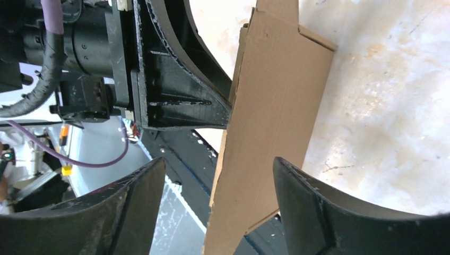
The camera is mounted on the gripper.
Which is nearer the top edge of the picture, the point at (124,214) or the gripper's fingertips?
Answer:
The gripper's fingertips are nearer the top of the picture than the point at (124,214).
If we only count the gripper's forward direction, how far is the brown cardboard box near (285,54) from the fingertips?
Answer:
Around 6.3 cm to go.
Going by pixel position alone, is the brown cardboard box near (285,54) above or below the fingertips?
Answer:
The brown cardboard box near (285,54) appears above the fingertips in the picture.
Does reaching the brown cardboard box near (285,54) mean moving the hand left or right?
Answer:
Right, I think.
